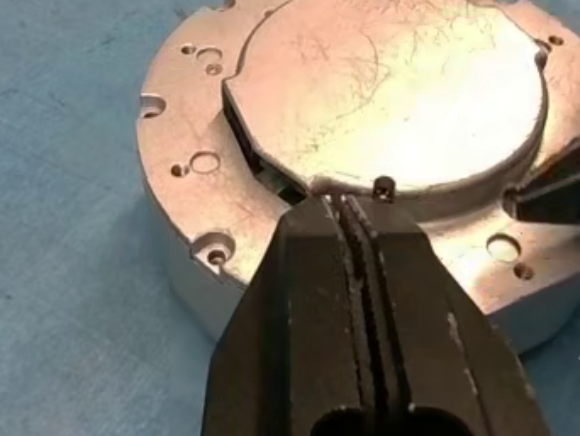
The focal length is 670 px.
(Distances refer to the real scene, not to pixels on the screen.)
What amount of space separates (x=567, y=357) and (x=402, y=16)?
0.074 meters

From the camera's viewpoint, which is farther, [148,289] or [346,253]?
[148,289]

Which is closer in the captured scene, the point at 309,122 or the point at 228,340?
the point at 228,340

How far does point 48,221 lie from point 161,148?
0.146 ft

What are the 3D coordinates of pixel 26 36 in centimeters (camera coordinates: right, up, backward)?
(-7.9, 5.4, -19.3)

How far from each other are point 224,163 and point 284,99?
0.051ft

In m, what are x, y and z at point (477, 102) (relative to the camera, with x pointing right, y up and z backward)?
(0.032, 0.020, -0.115)

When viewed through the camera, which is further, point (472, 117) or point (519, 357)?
point (519, 357)

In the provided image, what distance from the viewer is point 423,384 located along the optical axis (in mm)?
63

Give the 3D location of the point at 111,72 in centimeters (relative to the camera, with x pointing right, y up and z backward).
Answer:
(-5.1, 4.1, -18.5)

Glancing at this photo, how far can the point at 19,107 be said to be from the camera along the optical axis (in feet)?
0.564

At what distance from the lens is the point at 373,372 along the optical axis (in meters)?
0.067

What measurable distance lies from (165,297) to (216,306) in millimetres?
26

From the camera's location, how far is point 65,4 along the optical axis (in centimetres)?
20.6

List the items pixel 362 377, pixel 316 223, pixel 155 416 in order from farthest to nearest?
pixel 155 416
pixel 316 223
pixel 362 377

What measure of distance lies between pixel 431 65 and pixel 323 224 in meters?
0.044

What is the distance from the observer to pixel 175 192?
0.369 feet

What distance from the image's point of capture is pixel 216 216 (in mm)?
110

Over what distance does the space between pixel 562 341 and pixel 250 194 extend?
0.233ft

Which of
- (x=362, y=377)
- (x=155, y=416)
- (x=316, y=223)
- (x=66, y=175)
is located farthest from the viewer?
(x=66, y=175)

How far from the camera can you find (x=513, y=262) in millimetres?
110

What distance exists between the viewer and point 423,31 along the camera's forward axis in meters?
0.125

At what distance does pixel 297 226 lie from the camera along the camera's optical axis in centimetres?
9.2
